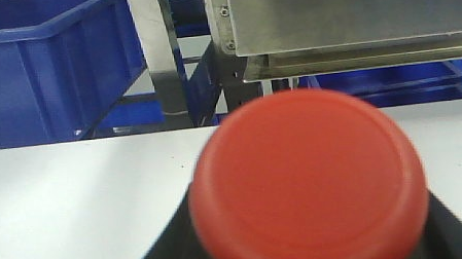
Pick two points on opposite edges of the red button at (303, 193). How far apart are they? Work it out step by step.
Real size ~ 3.8 cm
Edge pixels: (199, 159), (421, 233)
Size in the image = sqrt((421 - 199)**2 + (233 - 159)**2) = 234 px
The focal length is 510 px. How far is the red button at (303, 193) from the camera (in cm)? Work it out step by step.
Depth = focal length * real size / size in the image = 510 * 3.8 / 234 = 8.3 cm
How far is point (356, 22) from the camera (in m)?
0.532
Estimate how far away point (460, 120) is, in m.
0.590
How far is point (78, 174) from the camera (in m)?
0.578
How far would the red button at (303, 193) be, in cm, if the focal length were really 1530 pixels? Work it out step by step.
Depth = focal length * real size / size in the image = 1530 * 3.8 / 234 = 24.8 cm
